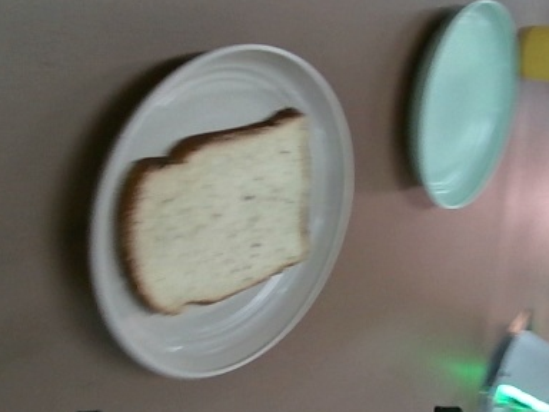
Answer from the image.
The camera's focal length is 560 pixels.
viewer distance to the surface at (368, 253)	50.0 centimetres.
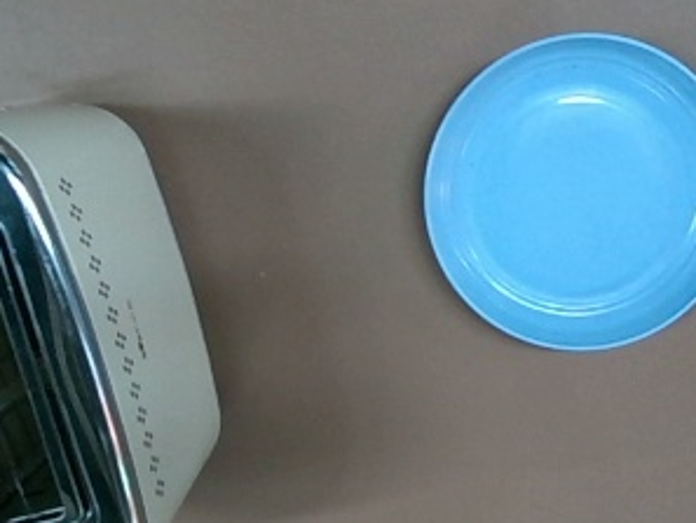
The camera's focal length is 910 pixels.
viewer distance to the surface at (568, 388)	60.0 centimetres.
